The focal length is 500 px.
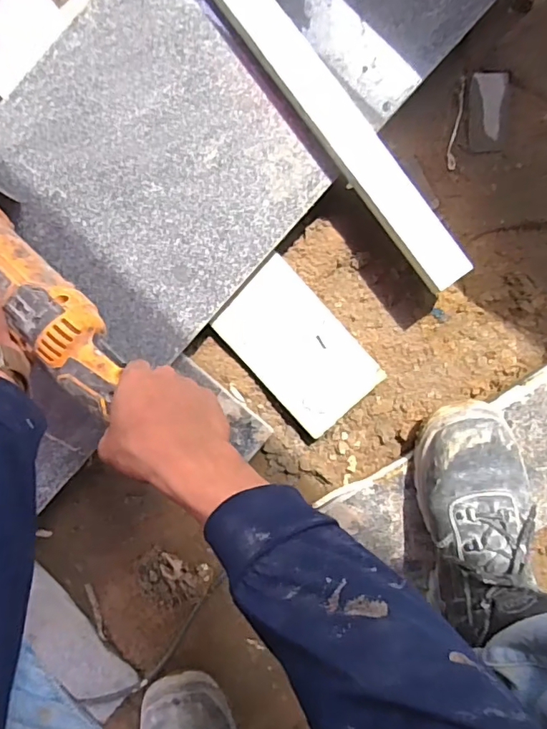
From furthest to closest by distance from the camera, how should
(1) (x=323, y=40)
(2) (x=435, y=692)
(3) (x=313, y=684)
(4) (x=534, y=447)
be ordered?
(4) (x=534, y=447), (1) (x=323, y=40), (3) (x=313, y=684), (2) (x=435, y=692)

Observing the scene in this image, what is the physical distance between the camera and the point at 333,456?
55.9 centimetres

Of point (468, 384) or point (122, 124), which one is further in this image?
point (468, 384)

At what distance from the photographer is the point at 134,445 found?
34.4 cm

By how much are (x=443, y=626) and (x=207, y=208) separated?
1.342ft

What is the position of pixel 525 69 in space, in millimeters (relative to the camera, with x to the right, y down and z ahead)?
(264, -310, 529)

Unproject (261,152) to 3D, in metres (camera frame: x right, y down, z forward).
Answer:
(-0.012, -0.210, 0.499)

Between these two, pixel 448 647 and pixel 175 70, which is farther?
pixel 175 70

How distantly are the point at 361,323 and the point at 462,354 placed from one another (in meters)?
0.114

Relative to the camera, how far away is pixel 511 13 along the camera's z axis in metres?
0.518

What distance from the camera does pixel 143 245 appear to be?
0.506 metres

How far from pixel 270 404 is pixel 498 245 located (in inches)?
12.03

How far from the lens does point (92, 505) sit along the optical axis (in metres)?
0.578

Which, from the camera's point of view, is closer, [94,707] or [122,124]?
[122,124]

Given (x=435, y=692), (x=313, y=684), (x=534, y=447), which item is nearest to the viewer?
(x=435, y=692)

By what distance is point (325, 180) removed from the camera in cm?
49.8

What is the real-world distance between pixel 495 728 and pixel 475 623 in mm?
246

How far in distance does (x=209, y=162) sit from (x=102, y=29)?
0.529 feet

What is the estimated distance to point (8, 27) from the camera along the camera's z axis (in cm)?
50.9

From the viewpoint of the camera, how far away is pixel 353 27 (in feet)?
1.600

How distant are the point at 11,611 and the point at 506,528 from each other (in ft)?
1.372

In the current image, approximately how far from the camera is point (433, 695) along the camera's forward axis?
0.224 metres

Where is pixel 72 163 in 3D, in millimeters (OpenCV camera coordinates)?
(-198, -198, 498)
